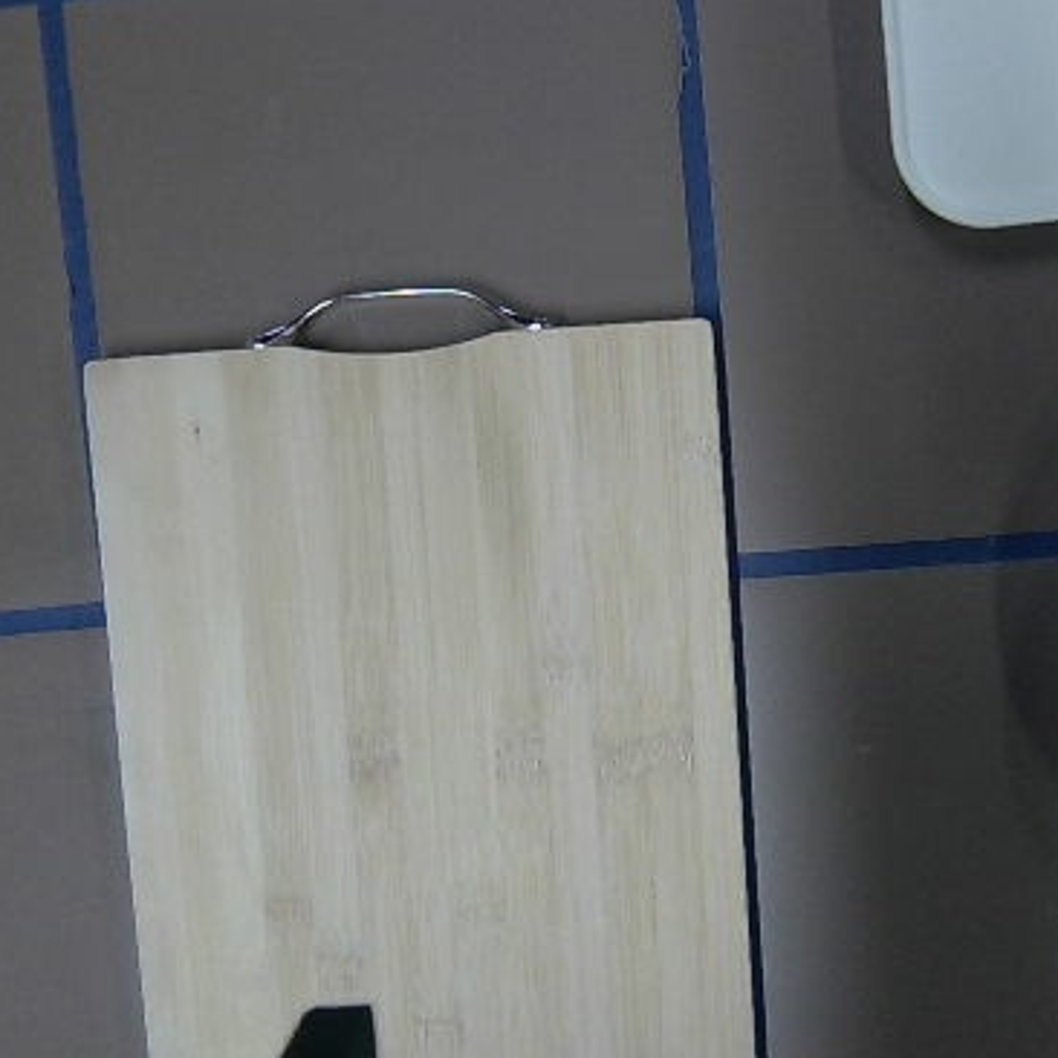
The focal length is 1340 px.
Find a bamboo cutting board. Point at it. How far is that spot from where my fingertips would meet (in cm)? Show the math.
Where the fingertips would meet: pixel (773, 1038), depth ≈ 16.0 cm
Bamboo cutting board: pixel (414, 588), depth ≈ 51.8 cm
Forward = object depth - fingertip depth = 51.8 - 16.0 = 35.8 cm
Right of the fingertips ≈ -11.1 cm
Down from the fingertips ≈ -4.6 cm
Total distance = sqrt(forward^2 + right^2 + down^2) = sqrt(35.8^2 + (-11.1)^2 + (-4.6)^2) = 37.8 cm
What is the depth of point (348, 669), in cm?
52.2
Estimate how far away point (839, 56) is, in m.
0.499
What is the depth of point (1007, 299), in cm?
50.4
